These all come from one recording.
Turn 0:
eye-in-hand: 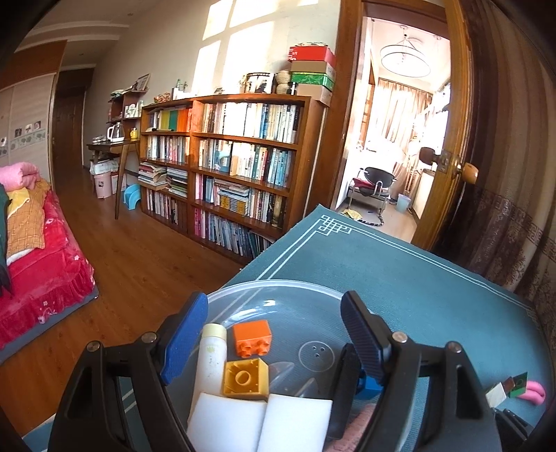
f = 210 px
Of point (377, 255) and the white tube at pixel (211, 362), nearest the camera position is the white tube at pixel (211, 362).
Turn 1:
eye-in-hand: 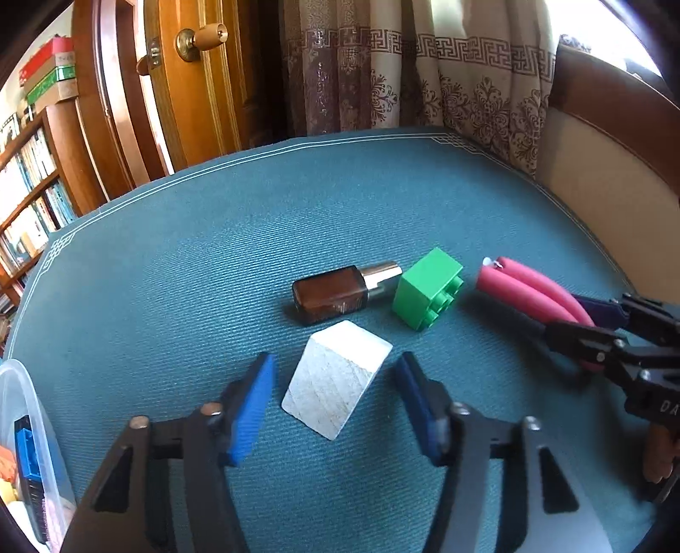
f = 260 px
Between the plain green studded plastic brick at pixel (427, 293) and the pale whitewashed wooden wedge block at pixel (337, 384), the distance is 6 centimeters.
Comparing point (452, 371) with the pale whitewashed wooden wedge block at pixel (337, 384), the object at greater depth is point (452, 371).
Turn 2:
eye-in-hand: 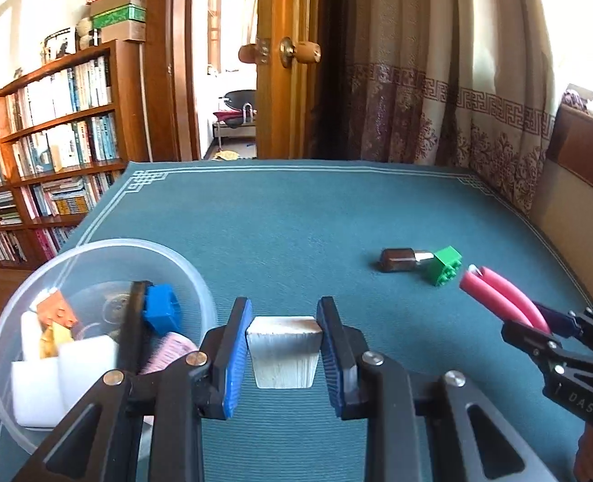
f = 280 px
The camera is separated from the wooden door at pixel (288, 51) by 49 centimeters.
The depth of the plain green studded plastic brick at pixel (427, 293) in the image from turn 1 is 11 centimeters.
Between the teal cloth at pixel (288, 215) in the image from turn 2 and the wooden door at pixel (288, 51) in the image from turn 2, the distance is 38 centimeters.
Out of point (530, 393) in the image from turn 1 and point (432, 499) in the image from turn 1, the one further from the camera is point (530, 393) in the image from turn 1.
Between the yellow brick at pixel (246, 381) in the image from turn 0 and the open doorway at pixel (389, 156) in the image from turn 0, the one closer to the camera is the yellow brick.
